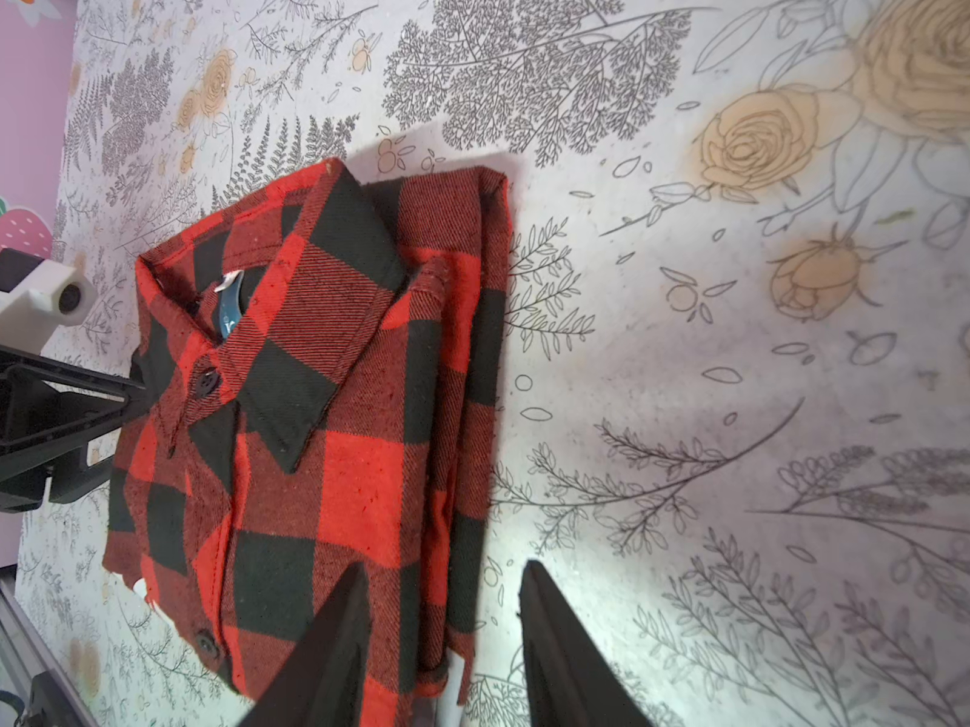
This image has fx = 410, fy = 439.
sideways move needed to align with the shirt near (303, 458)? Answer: Left 5.4 cm.
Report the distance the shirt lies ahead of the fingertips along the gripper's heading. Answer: Roughly 6.5 cm.
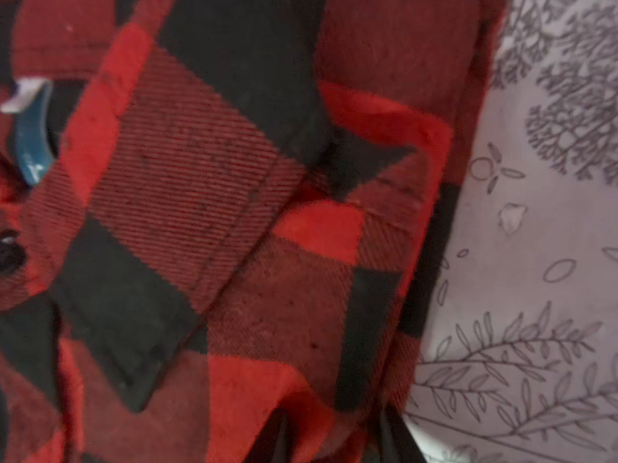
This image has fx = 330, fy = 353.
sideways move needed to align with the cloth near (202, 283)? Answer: Left 3.3 cm.
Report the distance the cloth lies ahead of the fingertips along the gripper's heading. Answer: Roughly 1.0 cm.
